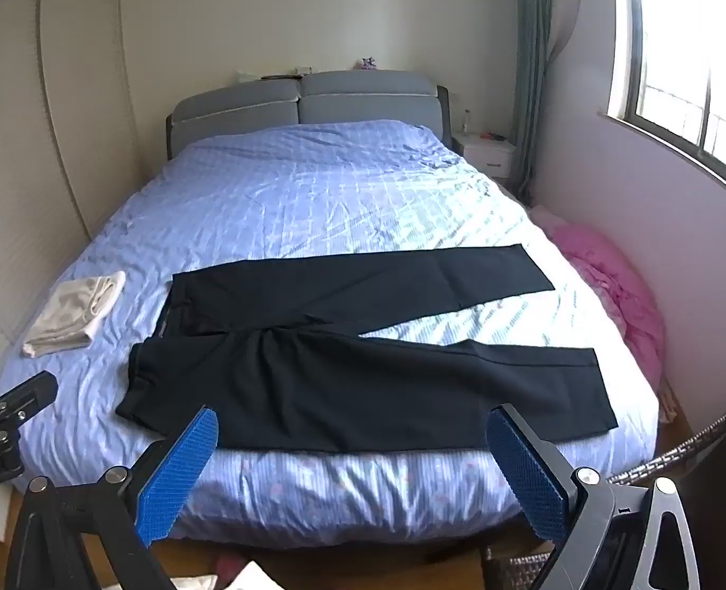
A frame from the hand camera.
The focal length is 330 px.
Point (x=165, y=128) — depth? 1.737 m.
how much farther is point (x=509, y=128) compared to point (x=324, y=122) 0.380 m.
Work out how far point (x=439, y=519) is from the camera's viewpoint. 0.414 m.
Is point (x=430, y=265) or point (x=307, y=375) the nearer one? Point (x=307, y=375).
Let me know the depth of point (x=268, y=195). 1.072 m.
